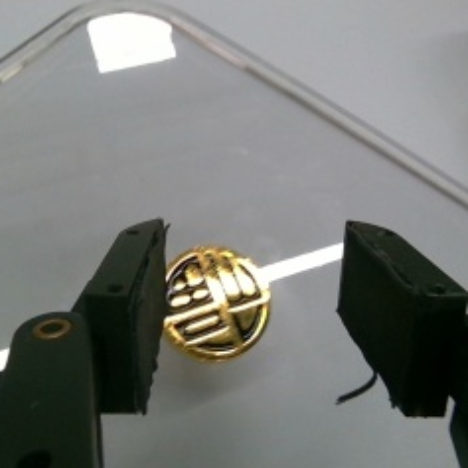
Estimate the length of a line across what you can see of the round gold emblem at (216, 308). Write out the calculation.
Real size ≈ 3.3 cm
Opposite edges: (215, 360), (219, 248)
Size in pixels = √((219 - 215)² + (360 - 248)²) = 112 px
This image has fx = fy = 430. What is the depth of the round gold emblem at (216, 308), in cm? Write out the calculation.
Distance = focal length · real size / size in pixels = 430 · 3.3 / 112 = 12.7 cm
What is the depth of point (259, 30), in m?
0.228
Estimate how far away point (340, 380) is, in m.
0.155
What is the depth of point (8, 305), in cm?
14.3
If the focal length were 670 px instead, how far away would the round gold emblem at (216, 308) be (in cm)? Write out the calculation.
Distance = focal length · real size / size in pixels = 670 · 3.3 / 112 = 19.7 cm
